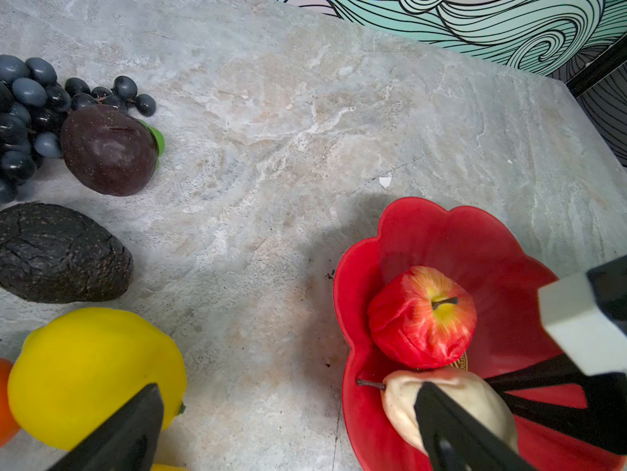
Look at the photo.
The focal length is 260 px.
Operator: Would the yellow lemon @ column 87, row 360 have a bigger row number than the dark round fruit @ column 144, row 102 in an image array where row 0 is the top?
Robot: Yes.
Operator: If the photo were read like a map with north at the top, which of the dark round fruit @ column 144, row 102 or the yellow lemon would be further south?
Robot: The yellow lemon.
Operator: Would a rule saying the gripper must be to the left of the yellow lemon, in the camera's view, be satisfied?
Robot: No.
Operator: If this were one lens of a stereo pair, which would show the smaller disparity between left and right images: the yellow lemon or the dark round fruit @ column 144, row 102?
Robot: The dark round fruit.
Operator: After a horizontal flip of this photo, the yellow lemon would be on which side of the gripper: right or left?
Robot: Right.
